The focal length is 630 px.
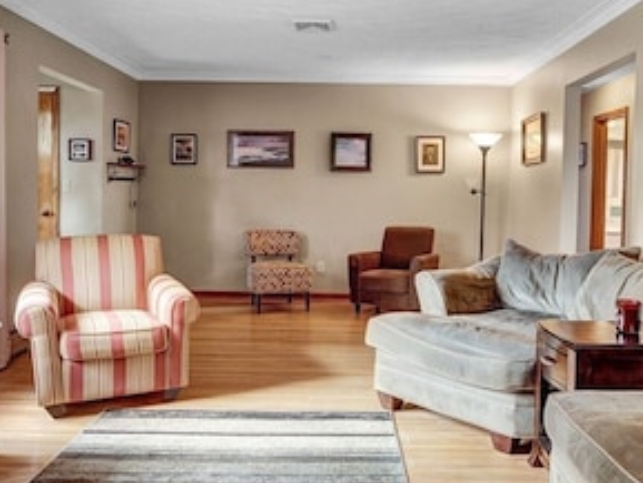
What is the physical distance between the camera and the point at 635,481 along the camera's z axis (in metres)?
1.57

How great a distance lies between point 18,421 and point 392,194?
4247 millimetres

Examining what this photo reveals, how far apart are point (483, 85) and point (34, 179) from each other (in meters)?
4.31

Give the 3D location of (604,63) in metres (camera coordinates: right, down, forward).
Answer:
(1.80, -1.14, 3.86)

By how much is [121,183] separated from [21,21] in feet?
7.12

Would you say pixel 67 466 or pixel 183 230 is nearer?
pixel 67 466

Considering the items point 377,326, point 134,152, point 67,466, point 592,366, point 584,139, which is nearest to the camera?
point 592,366

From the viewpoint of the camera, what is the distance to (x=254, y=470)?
2652 millimetres

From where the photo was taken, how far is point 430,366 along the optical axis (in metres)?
3.12

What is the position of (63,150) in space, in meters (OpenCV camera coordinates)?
(-2.38, -0.86, 5.87)

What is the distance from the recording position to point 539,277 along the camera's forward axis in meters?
3.58

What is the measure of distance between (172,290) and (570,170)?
3.08 metres

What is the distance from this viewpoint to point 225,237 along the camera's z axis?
661cm

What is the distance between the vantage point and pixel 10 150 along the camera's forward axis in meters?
4.12

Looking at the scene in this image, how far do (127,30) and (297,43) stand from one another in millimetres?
1276

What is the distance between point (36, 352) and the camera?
10.3ft

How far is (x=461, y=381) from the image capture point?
297 cm

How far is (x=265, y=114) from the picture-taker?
21.3 ft

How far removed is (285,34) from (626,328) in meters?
3.27

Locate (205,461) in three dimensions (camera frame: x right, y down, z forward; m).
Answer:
(-0.48, 0.93, 2.73)

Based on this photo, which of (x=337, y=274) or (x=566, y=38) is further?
(x=337, y=274)

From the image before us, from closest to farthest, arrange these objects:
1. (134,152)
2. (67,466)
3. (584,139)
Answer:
(67,466) < (584,139) < (134,152)

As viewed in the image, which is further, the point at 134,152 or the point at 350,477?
the point at 134,152
